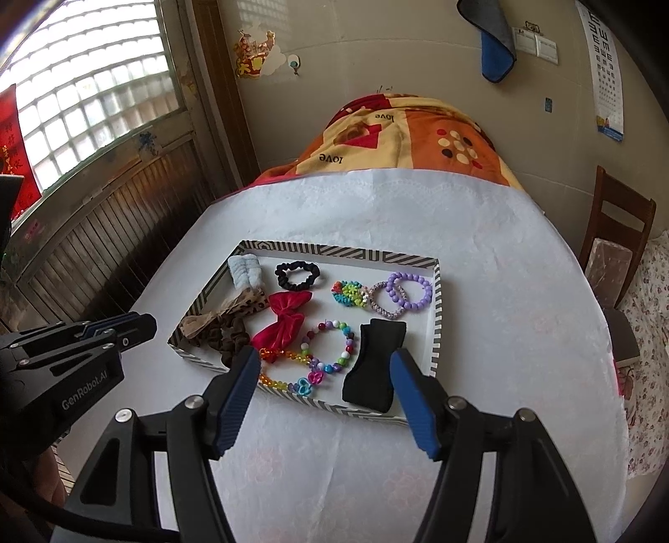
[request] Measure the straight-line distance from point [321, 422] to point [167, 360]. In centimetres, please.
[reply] Looks like 24.6 centimetres.
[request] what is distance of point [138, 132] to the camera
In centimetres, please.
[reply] Somewhere near 41.9 centimetres.
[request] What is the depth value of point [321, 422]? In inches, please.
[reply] Point [321, 422] sits about 9.6 inches away.
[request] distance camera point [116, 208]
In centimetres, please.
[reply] Its depth is about 42.8 centimetres.
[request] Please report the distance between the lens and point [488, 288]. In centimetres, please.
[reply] Depth: 32.9 centimetres.
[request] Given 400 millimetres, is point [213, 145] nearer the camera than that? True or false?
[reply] false
